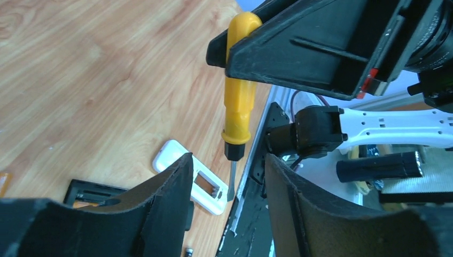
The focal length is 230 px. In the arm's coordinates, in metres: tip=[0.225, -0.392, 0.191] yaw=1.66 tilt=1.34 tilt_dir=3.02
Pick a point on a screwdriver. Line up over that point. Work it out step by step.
Screwdriver: pixel (245, 21)
Where the gripper would land: (228, 157)
Gap right in the picture ≈ -0.037 m (measured in the arm's xy plane; from this camera angle, the point appears right of the landing spot)
Gap up in the picture ≈ 0.049 m
Picture right, in the arm's axes = (cos(yaw), sin(yaw)) = (cos(1.66), sin(1.66)) = (-0.089, 0.996)
Picture up, in the arm's axes = (-sin(yaw), cos(yaw)) = (-0.996, -0.089)
Move = gap right × picture right + gap up × picture up = -0.037 × (-0.089, 0.996) + 0.049 × (-0.996, -0.089) = (-0.046, -0.041) m
New position = tip + move = (0.225, -0.392) + (-0.046, -0.041) = (0.179, -0.433) m
Distance to move = √((-0.046)² + (-0.041)²) = 0.062 m
Lined up before moving (within 0.02 m)? 0.062 ≥ 0.02, so no
